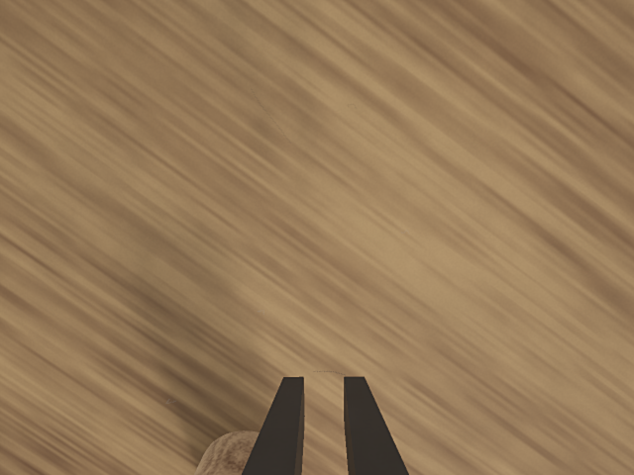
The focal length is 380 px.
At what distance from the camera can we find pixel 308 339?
145 mm

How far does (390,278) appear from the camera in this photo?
13.9 centimetres

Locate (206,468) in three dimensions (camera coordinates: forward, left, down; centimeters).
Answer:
(13.9, 4.1, 8.5)

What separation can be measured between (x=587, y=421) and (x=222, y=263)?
151mm

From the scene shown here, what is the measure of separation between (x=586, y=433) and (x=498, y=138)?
11.8 centimetres

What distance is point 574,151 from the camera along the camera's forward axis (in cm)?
12.7

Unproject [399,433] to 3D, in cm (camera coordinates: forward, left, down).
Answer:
(15.0, -3.3, 7.8)

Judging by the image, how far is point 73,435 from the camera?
0.160 meters

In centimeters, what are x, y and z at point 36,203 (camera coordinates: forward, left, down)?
(14.2, 10.5, -1.3)

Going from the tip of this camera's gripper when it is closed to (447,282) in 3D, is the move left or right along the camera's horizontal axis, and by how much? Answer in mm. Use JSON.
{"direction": "right", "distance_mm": 46}

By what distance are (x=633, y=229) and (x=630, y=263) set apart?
0.040 ft

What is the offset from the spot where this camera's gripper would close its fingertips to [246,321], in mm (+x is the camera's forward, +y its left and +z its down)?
(57, 29, -5)

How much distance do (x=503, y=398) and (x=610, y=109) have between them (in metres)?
0.108

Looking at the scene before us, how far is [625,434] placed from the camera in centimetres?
14.4

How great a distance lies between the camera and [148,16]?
5.02 inches

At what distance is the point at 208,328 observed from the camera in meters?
0.147

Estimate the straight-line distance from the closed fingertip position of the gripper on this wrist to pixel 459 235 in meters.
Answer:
0.077

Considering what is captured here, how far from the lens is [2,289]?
0.150m

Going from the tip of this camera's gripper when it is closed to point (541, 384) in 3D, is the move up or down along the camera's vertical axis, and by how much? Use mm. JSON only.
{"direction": "down", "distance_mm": 18}

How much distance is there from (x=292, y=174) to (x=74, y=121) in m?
0.080

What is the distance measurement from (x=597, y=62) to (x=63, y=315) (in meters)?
0.211

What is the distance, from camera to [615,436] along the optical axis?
0.475 ft
